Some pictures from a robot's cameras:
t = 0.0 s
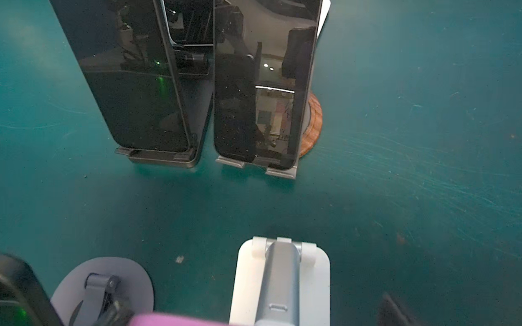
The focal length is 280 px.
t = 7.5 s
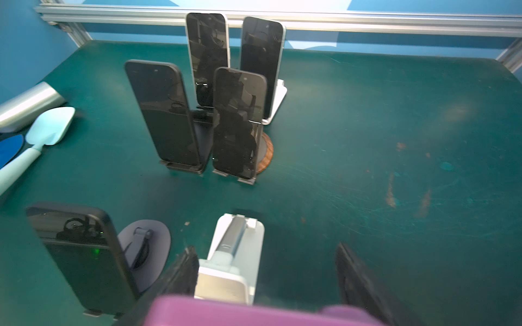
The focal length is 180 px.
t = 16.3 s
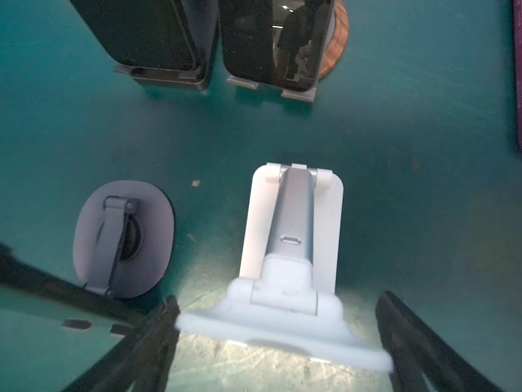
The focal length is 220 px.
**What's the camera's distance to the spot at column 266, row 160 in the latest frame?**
0.174 m.

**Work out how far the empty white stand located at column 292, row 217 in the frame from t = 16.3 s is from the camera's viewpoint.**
It's about 0.110 m away.

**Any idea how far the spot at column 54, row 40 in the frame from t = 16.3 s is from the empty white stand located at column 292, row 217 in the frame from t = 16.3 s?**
They're about 0.279 m apart.

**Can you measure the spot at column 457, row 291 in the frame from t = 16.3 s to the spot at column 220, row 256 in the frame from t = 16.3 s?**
Looks like 0.168 m.

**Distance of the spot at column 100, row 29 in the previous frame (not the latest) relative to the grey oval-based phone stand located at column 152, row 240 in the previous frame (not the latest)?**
roughly 0.631 m

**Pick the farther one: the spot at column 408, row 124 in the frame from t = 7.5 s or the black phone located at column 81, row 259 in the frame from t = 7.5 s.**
The more distant is the spot at column 408, row 124 in the frame from t = 7.5 s.

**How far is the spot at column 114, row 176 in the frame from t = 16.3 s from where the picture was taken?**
Looks like 0.191 m.

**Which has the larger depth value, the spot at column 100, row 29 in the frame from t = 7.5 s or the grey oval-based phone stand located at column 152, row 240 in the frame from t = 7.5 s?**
I'd go with the spot at column 100, row 29 in the frame from t = 7.5 s.

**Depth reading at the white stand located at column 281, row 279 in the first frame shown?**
Depth: 0.164 m.

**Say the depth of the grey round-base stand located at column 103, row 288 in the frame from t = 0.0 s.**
Estimated at 0.203 m.

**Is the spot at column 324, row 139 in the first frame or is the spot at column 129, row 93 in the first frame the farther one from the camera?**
The farther one is the spot at column 324, row 139 in the first frame.

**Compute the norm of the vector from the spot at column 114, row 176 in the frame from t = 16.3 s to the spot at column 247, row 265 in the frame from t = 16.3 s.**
Approximately 0.131 m.

